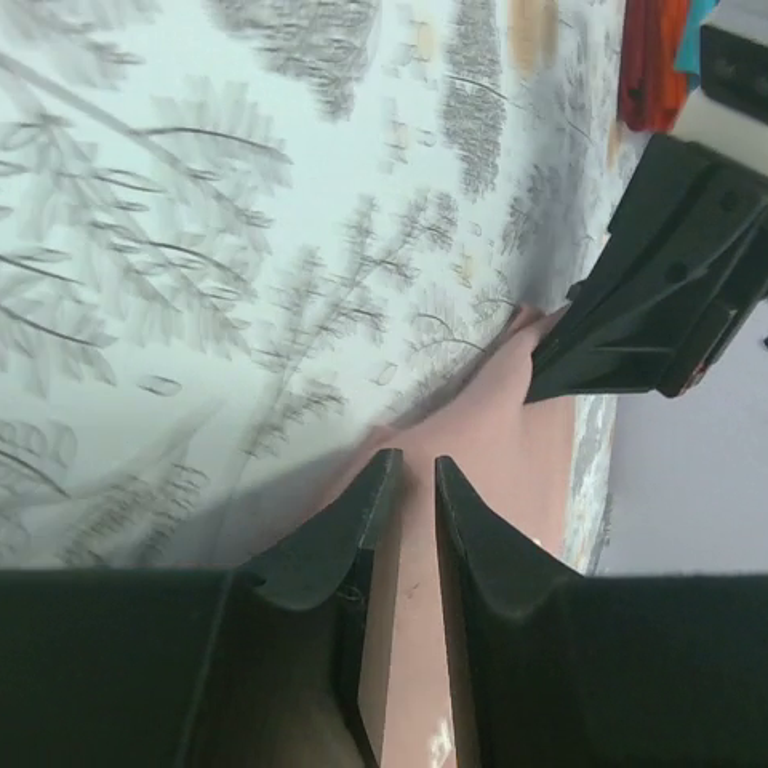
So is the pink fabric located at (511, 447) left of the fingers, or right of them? Right, judging by the image.
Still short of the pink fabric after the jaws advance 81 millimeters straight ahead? No.
